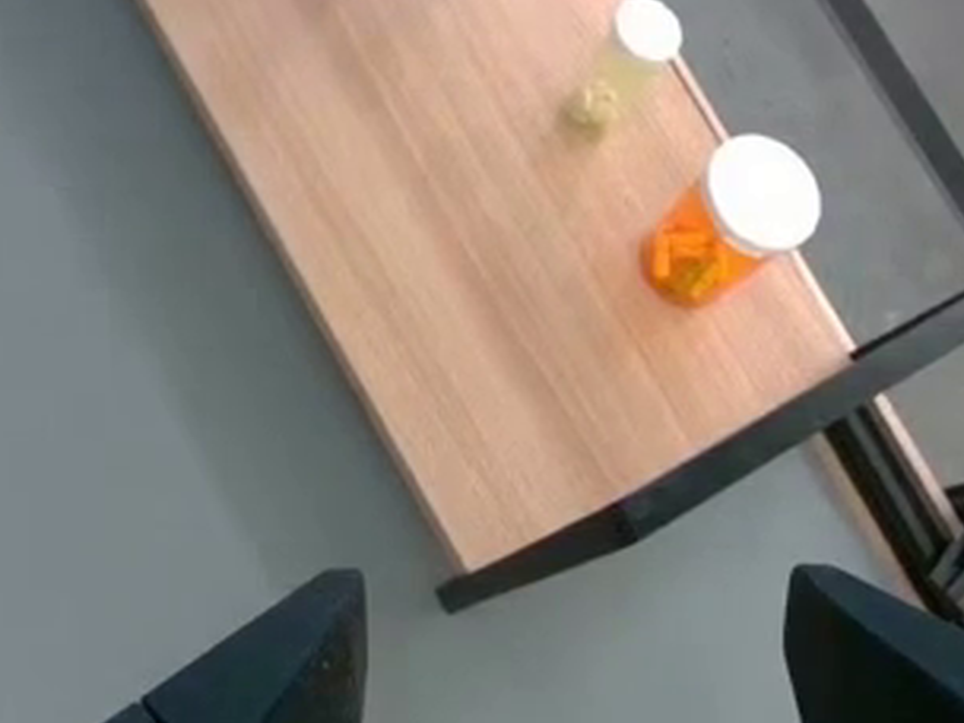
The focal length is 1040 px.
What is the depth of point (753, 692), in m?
0.435
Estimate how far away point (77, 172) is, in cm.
40.6
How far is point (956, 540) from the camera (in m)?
0.459
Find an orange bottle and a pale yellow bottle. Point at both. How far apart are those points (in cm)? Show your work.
Orange bottle: pixel (740, 220), depth ≈ 36.1 cm
Pale yellow bottle: pixel (642, 45), depth ≈ 37.4 cm
Gap across the image ≈ 7.4 cm
Depth gap = 37.4 - 36.1 = 1.3 cm
Total distance = sqrt(gap across the image^2 + depth gap^2) = sqrt(7.4^2 + 1.3^2) = 7.5 cm
